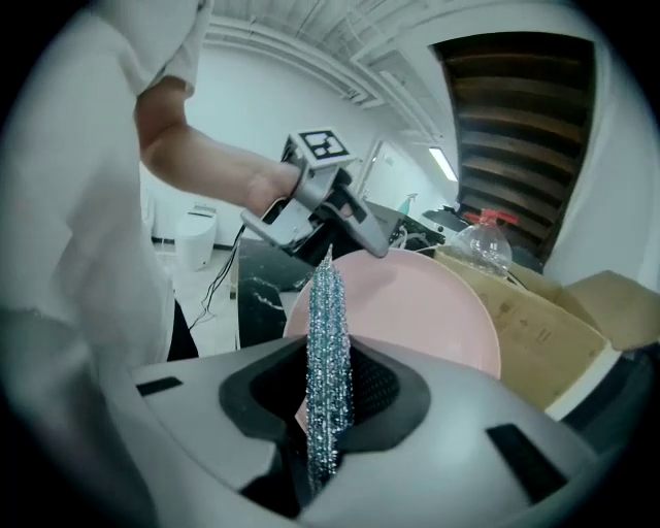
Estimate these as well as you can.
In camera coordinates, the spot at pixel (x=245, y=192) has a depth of 15.2 cm.
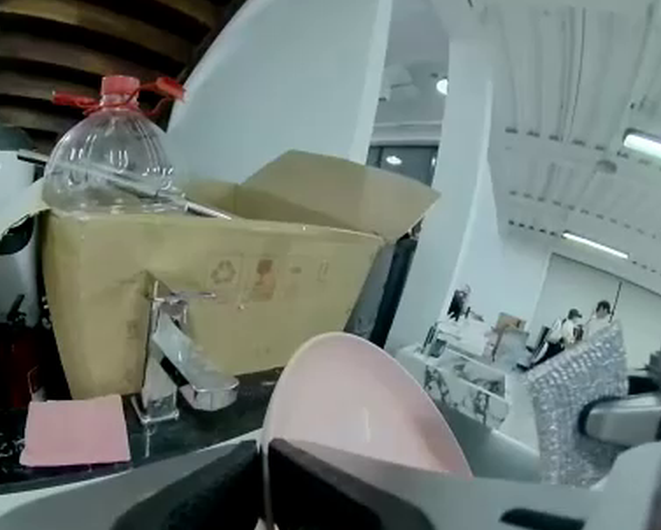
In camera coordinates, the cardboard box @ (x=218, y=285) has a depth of 31.0 cm.
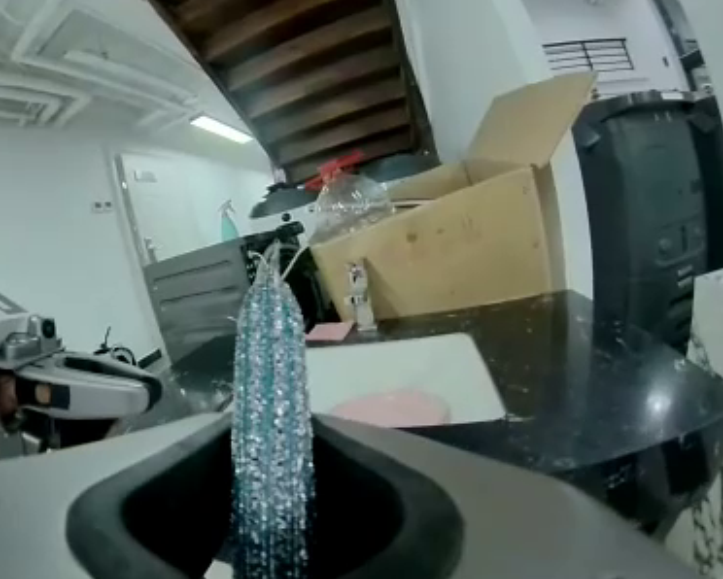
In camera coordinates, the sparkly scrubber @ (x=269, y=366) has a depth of 8.0 cm.
